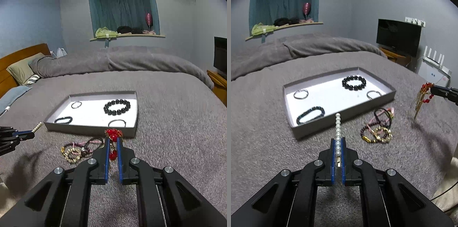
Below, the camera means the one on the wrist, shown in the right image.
The distance between the camera and the shallow grey cardboard tray at x=343, y=119 comes out to 22.9cm.
The distance from the camera to the grey knitted bedspread at x=251, y=139 is 17.9cm.
The direct distance between the grey knitted bedspread at x=251, y=139 and the spot at x=400, y=89 works out to 48.4cm.
From where the picture was taken, the spot at x=360, y=35 is about 186.7cm away.
